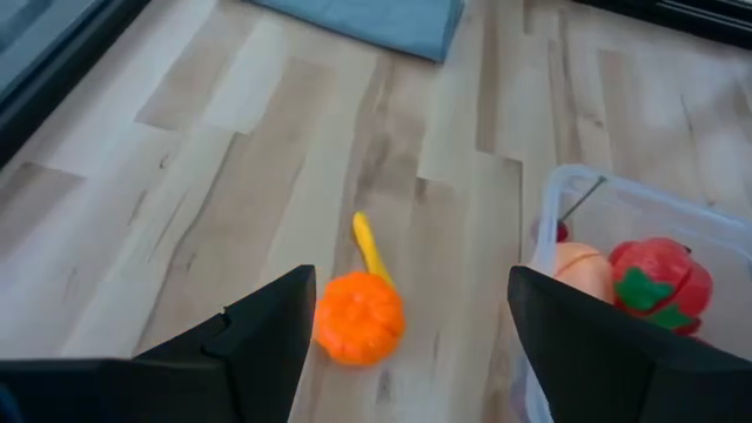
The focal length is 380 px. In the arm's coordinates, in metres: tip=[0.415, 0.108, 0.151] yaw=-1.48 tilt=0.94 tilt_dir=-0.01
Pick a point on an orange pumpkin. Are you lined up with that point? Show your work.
Orange pumpkin: at (358, 329)
Where the gripper would land if lowered straight down: (368, 369)
Offset right in the image: about -0.008 m
Offset up in the image: about 0.017 m
Image right, in the arm's axes = (cos(yaw), sin(yaw)) = (cos(-1.48), sin(-1.48)) = (0.091, -0.996)
Image up, in the arm's axes = (-sin(yaw), cos(yaw)) = (0.996, 0.091)
Move = offset right * image right + offset up * image up = -0.008 * (0.091, -0.996) + 0.017 * (0.996, 0.091) = (0.016, 0.010) m
Goal = tip + move = (0.415, 0.108) + (0.016, 0.010) = (0.431, 0.118) m
Length of the move = sqrt(0.016^2 + 0.010^2) = 0.019 m
Lined up (within 0.02 m)? 0.019 < 0.02, so yes
